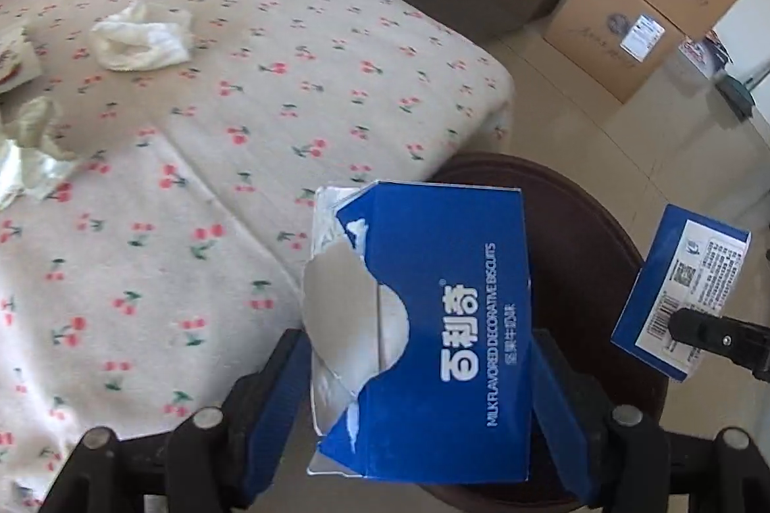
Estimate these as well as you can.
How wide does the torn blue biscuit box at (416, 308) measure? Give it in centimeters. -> It measures about 6.6 centimeters.
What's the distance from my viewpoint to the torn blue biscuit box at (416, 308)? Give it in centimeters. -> Roughly 11.5 centimeters.
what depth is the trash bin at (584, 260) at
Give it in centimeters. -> That's 34.3 centimeters.
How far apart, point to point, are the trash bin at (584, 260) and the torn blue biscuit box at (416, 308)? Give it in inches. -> They're about 10.8 inches apart.
